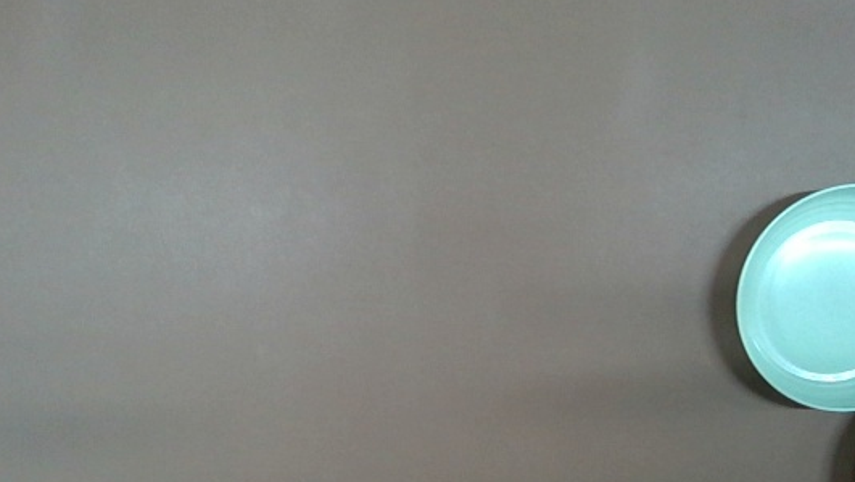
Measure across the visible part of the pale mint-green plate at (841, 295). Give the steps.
Real size: about 19.9 cm
Edge pixels: (837, 186), (837, 411)
Apparent size = 411 - 186 = 225 px
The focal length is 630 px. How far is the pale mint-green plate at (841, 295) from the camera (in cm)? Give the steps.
Distance = focal length * real size / apparent size = 630 * 19.9 / 225 = 55.7 cm
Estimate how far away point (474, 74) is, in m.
0.545
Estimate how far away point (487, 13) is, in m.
0.539
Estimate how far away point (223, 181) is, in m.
0.560
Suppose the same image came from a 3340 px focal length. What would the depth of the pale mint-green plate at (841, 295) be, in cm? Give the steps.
Distance = focal length * real size / apparent size = 3340 * 19.9 / 225 = 295.4 cm
